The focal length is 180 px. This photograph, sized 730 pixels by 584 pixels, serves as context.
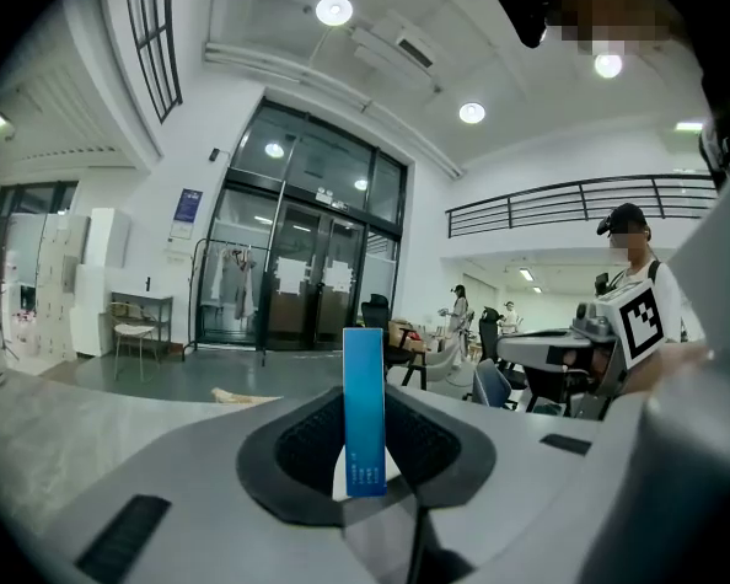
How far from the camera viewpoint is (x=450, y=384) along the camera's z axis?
2257mm

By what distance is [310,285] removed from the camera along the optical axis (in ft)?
9.844

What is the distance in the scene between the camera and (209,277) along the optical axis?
7.064 feet

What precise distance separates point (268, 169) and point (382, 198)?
236.0cm

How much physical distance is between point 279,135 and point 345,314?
3.488 metres

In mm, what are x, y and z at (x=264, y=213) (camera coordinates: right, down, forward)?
(-1546, -1230, 2560)

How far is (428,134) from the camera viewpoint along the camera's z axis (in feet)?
12.016

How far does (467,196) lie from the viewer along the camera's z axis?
160.82 inches

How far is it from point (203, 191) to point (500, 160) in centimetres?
593.5

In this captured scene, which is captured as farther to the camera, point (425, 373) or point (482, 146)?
point (482, 146)

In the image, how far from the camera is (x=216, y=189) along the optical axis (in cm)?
195.5

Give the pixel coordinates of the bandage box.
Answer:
[363, 407]

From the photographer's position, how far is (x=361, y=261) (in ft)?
11.380

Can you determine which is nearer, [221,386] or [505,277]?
[221,386]

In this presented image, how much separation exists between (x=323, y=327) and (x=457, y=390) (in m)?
2.287

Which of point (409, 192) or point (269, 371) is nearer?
point (269, 371)

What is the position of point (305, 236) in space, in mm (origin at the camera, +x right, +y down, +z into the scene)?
(-977, -914, 2915)

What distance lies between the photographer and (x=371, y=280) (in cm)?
370.3
